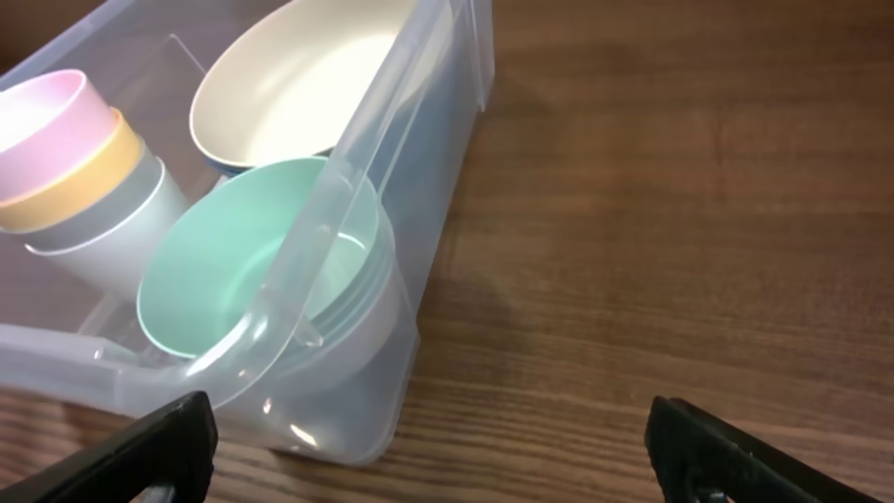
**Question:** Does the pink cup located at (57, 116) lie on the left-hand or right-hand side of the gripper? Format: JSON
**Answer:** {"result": "left"}

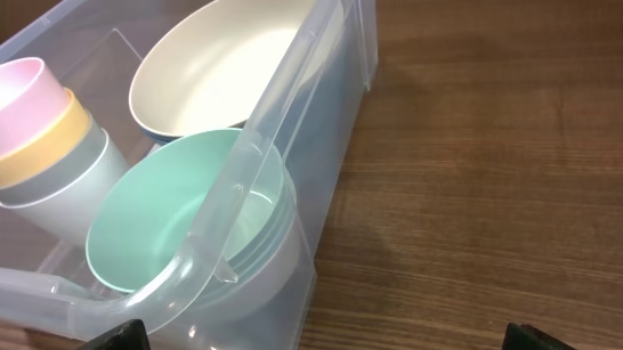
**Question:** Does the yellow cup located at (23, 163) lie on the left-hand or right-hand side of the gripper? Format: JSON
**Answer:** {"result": "left"}

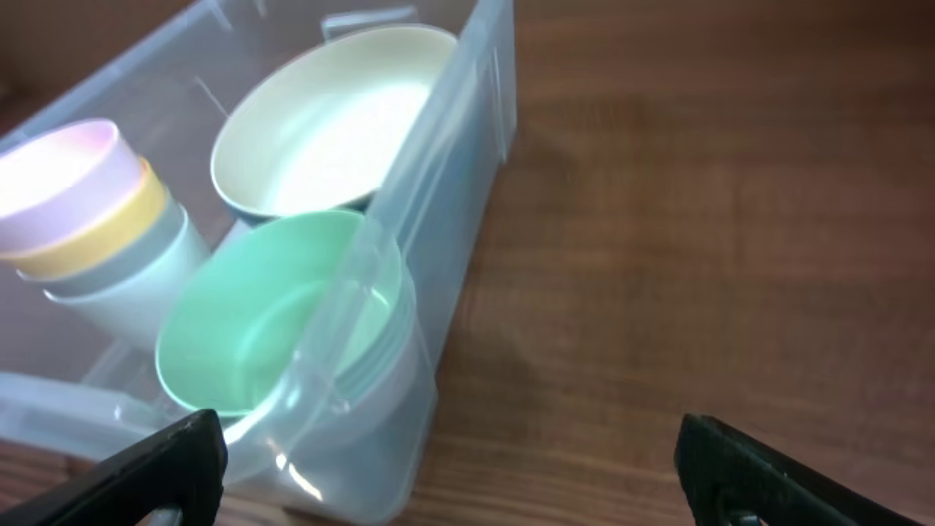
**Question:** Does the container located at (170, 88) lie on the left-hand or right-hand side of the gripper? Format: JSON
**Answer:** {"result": "left"}

